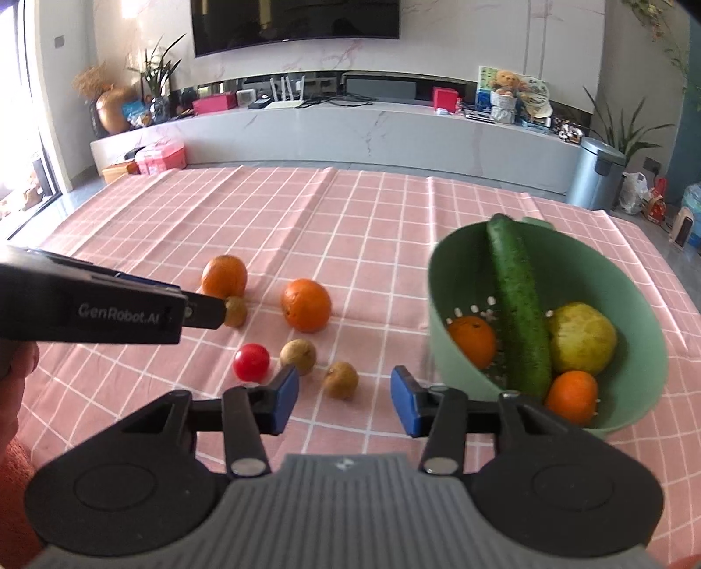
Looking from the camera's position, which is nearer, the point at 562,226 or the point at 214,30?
the point at 562,226

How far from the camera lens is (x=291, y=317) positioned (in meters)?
0.255

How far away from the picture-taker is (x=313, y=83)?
1566mm

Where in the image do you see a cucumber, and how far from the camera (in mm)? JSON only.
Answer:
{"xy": [517, 307], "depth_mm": 213}

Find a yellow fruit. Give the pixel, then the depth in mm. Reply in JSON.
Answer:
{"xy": [581, 337], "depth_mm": 193}

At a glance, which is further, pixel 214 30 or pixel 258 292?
pixel 214 30

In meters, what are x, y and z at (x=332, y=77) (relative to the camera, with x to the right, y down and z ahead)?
(-0.073, -1.226, 1.552)

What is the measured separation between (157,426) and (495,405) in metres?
0.095

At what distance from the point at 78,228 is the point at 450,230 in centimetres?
62.6

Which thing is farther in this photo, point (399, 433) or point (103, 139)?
point (103, 139)

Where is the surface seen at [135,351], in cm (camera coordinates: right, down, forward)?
(-19.2, 5.2, 25.3)

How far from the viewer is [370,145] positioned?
1551 millimetres

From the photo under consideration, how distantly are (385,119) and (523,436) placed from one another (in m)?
1.656

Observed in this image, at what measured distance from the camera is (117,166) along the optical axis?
1.650 metres

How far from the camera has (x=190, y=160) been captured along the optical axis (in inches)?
69.33

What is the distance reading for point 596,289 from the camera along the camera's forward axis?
228 mm

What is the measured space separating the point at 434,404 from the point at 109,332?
106 millimetres

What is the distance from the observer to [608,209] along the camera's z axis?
45.36 inches

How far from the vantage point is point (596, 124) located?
1310 mm

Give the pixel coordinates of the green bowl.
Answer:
(443,307)
